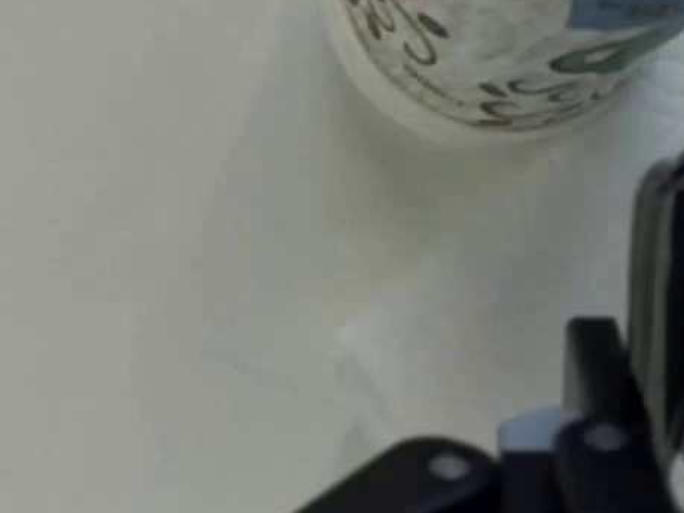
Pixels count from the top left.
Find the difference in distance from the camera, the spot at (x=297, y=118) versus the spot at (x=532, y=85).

~5.6 cm.

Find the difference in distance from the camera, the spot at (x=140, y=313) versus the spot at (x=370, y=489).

~16.5 cm.

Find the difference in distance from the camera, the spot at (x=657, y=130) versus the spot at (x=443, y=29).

~6.1 cm.

